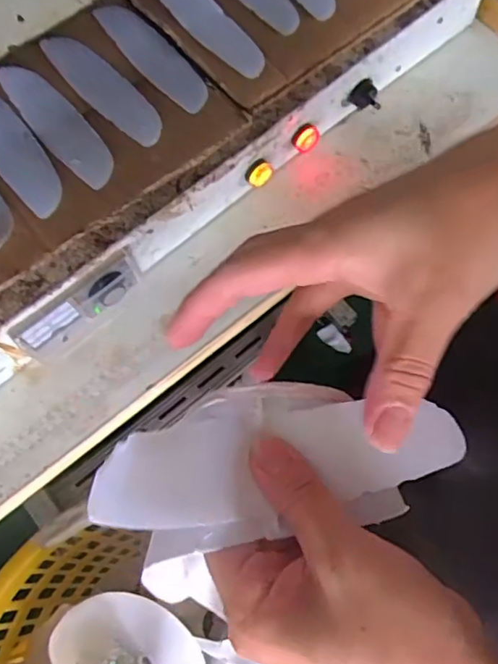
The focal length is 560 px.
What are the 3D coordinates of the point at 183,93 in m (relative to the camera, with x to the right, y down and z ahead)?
(-0.063, -0.232, 0.548)

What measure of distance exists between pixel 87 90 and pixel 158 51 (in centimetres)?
8.2

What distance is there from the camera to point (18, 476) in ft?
1.723

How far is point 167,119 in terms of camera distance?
21.30 inches

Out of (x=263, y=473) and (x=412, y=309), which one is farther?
(x=263, y=473)

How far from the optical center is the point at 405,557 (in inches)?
7.96

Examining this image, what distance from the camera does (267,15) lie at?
57.4cm

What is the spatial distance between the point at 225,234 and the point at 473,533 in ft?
1.261

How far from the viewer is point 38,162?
0.521m

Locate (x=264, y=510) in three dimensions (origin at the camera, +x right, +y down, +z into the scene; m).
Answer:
(0.007, 0.072, 0.227)

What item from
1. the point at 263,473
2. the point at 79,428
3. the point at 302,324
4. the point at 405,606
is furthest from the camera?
the point at 79,428

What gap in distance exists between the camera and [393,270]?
19.8 cm

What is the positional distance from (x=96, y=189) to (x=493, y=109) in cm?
46.1

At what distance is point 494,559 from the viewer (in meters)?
0.303

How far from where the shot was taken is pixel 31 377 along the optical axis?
0.561m

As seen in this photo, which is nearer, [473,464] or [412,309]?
[412,309]

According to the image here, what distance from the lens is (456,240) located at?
7.34 inches

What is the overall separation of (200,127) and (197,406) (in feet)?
1.240

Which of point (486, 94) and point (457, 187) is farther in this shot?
point (486, 94)

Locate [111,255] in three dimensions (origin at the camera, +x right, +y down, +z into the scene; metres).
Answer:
(-0.123, -0.069, 0.509)

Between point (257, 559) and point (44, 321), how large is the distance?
360 millimetres

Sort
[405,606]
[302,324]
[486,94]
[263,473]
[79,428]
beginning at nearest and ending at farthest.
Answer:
[405,606], [263,473], [302,324], [79,428], [486,94]

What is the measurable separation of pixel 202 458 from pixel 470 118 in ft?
1.901
